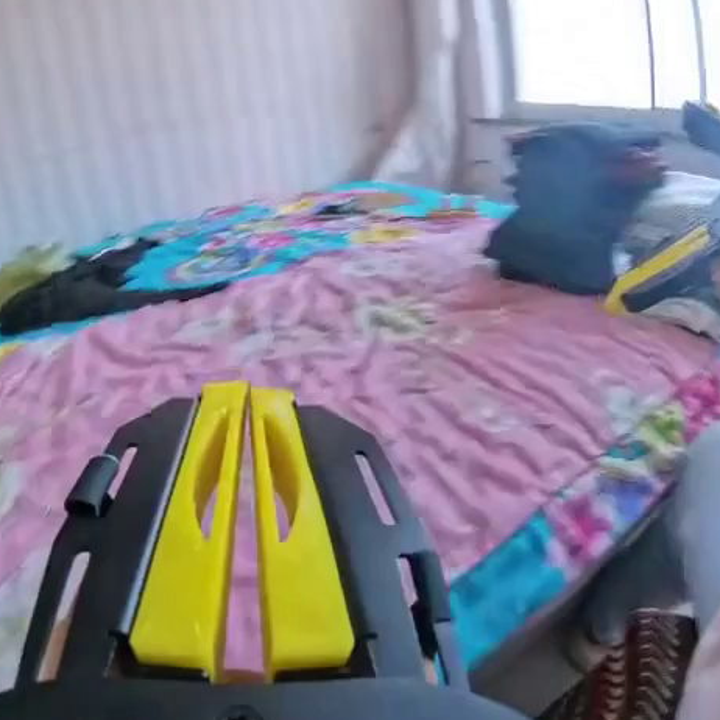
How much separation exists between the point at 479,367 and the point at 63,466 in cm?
73.4

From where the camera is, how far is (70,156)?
6.411ft

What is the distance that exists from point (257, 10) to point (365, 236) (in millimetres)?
1830

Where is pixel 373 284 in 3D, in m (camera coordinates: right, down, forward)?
(0.038, -0.198, 1.161)

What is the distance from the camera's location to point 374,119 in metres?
2.85

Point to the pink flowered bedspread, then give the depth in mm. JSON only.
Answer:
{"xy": [376, 368], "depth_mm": 822}

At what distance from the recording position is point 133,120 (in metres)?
2.07

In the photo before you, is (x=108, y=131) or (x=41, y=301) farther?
(x=108, y=131)

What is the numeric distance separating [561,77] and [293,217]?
2021 millimetres

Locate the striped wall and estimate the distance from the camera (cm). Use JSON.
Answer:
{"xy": [127, 25], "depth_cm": 181.6}

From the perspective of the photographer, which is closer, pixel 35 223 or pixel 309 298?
pixel 309 298

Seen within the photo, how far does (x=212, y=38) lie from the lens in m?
2.10

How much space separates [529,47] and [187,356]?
3.03m

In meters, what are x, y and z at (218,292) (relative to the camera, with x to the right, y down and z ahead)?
(-0.390, -0.195, 1.182)

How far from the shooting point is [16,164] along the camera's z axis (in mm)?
1791

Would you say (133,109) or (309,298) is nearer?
(309,298)

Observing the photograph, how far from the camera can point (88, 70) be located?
1.81m

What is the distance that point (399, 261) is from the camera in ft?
4.37

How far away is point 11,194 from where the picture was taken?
183.6 centimetres
